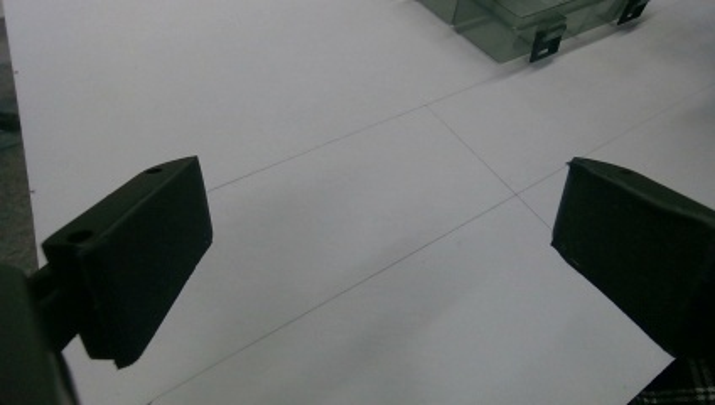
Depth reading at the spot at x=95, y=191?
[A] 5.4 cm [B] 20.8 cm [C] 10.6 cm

B

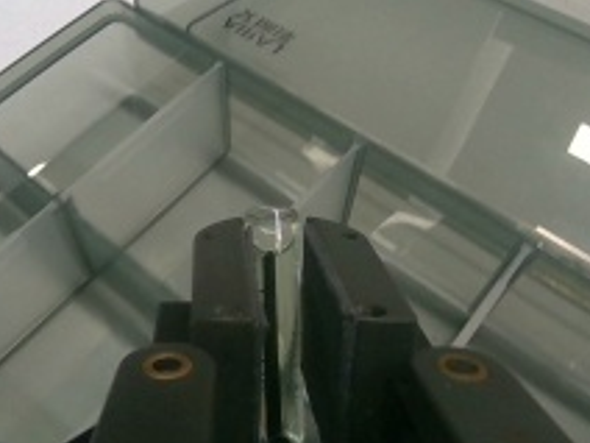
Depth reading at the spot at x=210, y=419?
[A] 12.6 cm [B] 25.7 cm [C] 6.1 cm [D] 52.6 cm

C

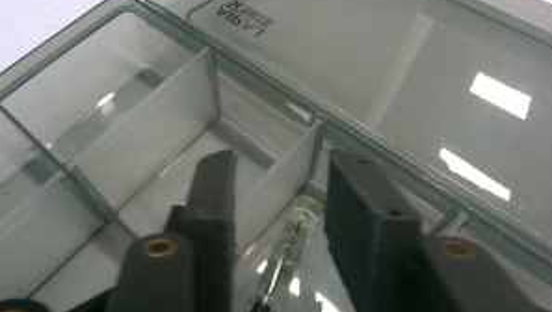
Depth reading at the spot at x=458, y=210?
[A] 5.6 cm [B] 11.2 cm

B

